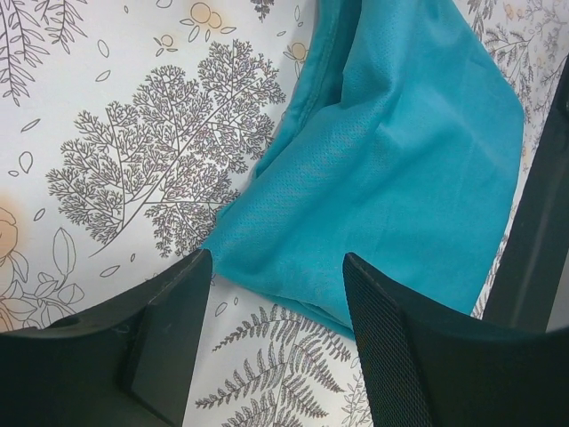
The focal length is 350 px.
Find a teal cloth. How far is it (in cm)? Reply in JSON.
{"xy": [389, 165], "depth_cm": 19.3}
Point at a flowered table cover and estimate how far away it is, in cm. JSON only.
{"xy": [143, 107], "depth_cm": 16.3}
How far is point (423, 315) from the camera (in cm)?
8.0
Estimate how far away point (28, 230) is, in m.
0.14
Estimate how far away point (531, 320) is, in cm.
35.9
